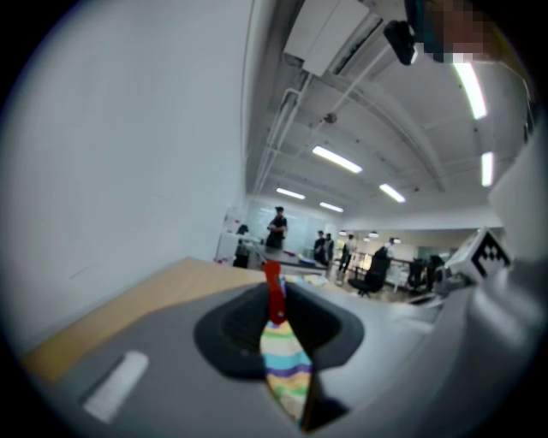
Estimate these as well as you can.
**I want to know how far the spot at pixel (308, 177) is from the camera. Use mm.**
4901 mm

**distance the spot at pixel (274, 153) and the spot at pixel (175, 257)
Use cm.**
259.5 cm

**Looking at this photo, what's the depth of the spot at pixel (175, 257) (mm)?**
600 mm

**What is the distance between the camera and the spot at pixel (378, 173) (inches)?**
129.3 in

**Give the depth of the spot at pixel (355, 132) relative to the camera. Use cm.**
229.0 cm

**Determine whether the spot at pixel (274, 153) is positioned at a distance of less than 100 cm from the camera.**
no

